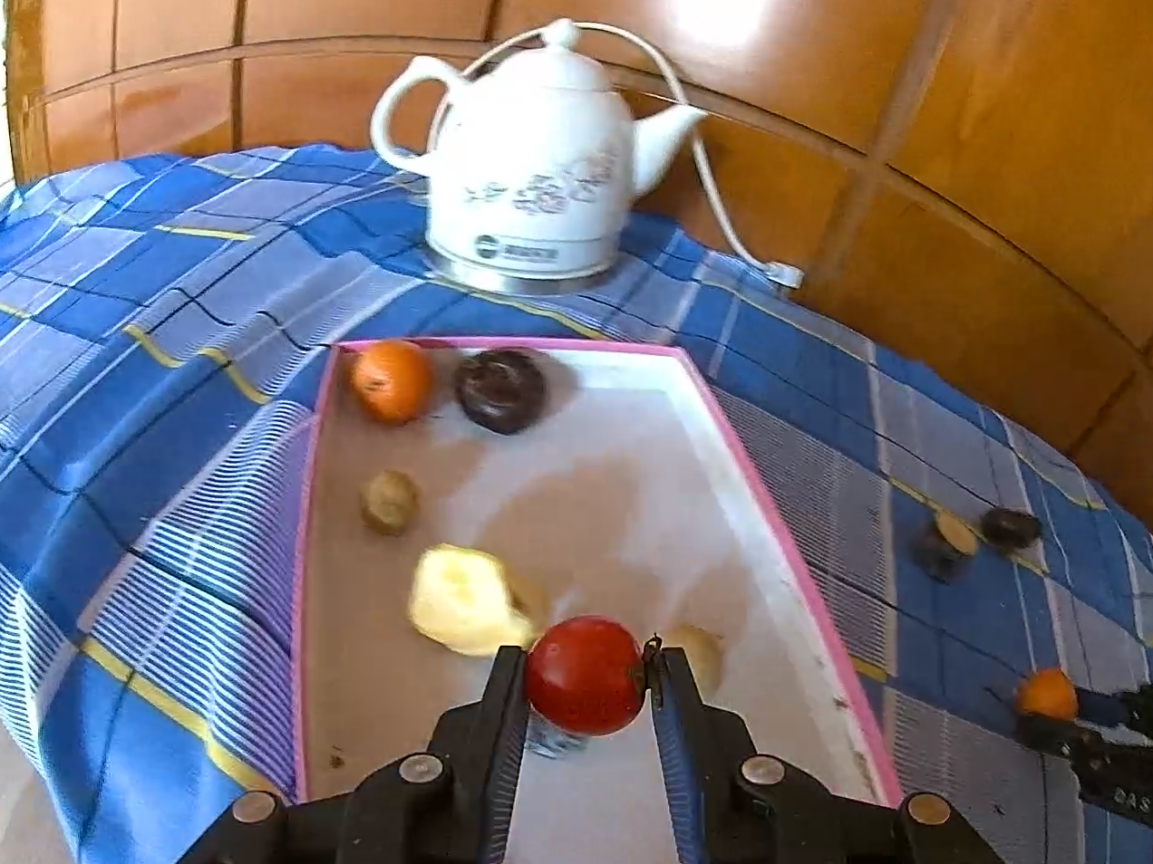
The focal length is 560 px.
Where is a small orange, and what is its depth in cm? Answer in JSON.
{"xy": [392, 377], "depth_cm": 23.5}
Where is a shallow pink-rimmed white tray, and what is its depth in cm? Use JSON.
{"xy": [629, 504], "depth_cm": 25.6}
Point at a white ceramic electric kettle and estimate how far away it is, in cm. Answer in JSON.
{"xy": [538, 165], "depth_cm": 29.8}
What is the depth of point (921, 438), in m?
0.381
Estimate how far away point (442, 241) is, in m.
0.354
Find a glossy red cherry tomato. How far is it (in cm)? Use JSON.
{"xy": [584, 667], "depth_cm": 10.5}
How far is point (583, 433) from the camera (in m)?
0.280
